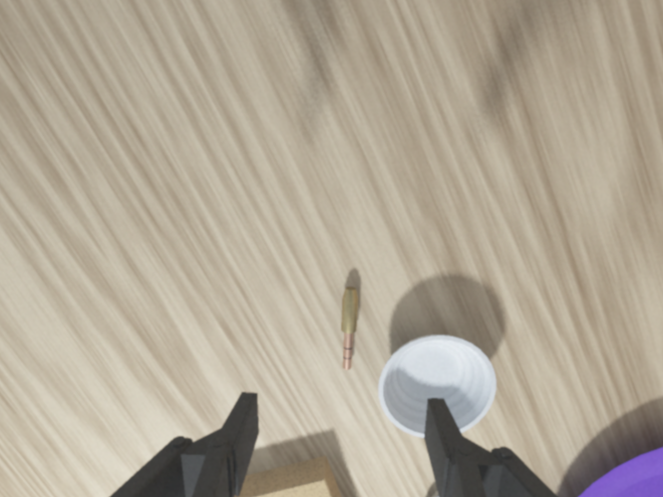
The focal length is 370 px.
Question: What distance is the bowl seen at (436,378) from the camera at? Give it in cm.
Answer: 26.6

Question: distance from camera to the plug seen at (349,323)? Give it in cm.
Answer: 25.0

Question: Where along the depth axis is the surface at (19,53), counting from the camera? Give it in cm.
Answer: 22.5

